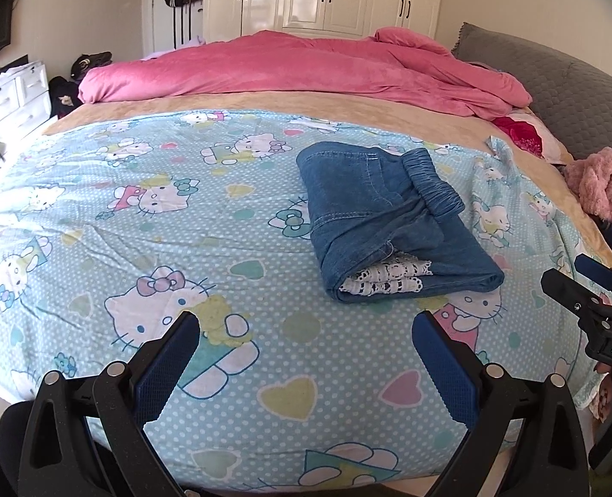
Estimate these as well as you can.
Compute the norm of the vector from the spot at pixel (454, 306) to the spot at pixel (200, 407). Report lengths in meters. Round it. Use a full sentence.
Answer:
Measured in 3D, the distance from the spot at pixel (454, 306) to the spot at pixel (200, 407) is 0.21 m.
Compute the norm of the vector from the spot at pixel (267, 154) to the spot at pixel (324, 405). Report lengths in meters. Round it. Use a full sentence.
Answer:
Measured in 3D, the distance from the spot at pixel (267, 154) to the spot at pixel (324, 405) is 0.32 m.
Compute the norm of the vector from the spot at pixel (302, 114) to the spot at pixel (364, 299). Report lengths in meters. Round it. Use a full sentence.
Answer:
Measured in 3D, the distance from the spot at pixel (302, 114) to the spot at pixel (364, 299) is 0.44 m.
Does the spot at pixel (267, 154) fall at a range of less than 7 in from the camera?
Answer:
no
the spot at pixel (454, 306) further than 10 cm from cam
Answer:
yes
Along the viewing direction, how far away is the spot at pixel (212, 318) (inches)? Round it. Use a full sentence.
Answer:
The spot at pixel (212, 318) lies at roughly 7 in from the camera.
